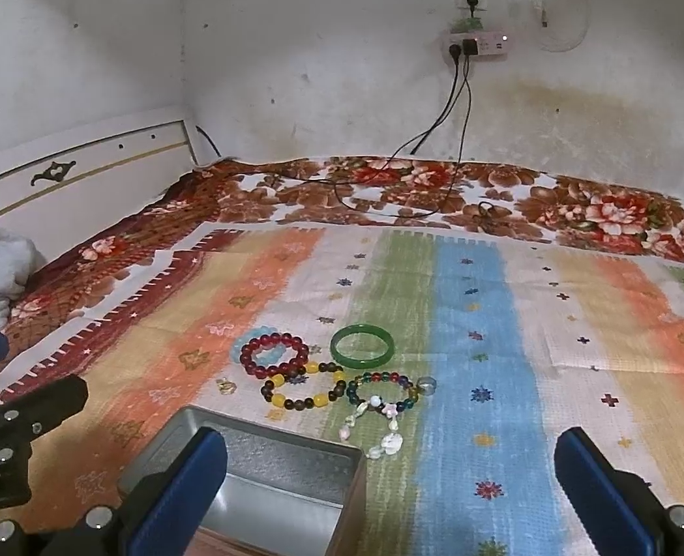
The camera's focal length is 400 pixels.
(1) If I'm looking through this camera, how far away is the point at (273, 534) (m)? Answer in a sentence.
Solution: From the lens, the point at (273, 534) is about 0.238 m away.
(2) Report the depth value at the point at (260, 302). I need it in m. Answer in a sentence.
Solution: From where the picture was taken, the point at (260, 302) is about 0.561 m away.
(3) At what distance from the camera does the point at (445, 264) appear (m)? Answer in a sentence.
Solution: From the viewpoint of this photo, the point at (445, 264) is 0.657 m away.
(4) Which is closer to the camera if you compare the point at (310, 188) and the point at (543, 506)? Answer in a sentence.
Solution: The nearer to the camera, of the point at (310, 188) and the point at (543, 506), is the point at (543, 506).
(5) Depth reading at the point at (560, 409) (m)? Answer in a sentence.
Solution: Seen from the camera, the point at (560, 409) lies at a depth of 0.334 m.
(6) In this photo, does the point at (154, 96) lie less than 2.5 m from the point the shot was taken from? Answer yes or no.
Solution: yes
